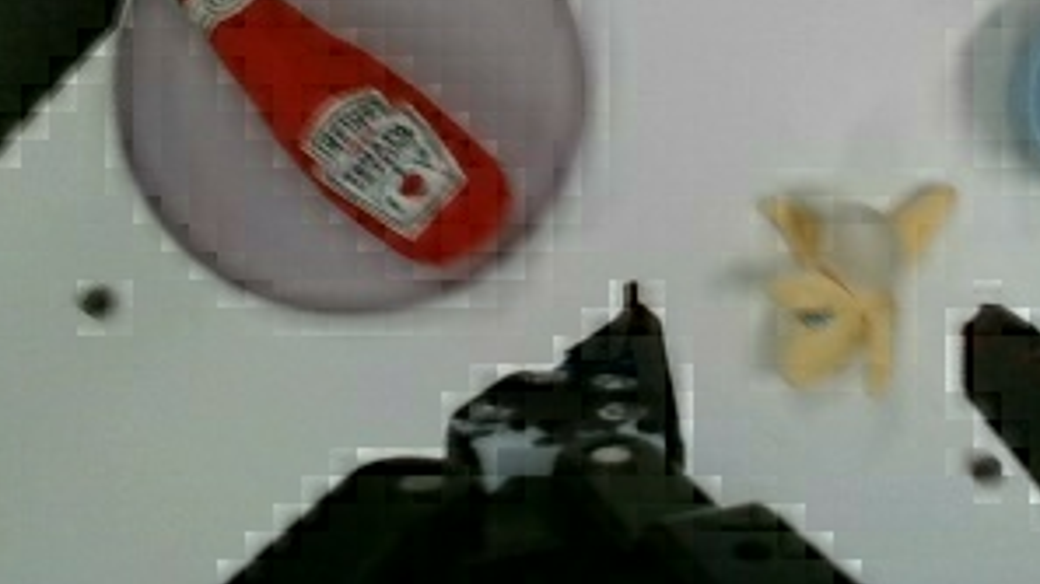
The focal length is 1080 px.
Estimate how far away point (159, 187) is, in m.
0.56
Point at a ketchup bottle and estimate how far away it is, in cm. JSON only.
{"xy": [334, 138], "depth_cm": 54.7}
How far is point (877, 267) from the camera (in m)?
0.58
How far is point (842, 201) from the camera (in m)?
0.59
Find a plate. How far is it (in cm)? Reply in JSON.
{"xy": [187, 187], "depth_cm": 56.3}
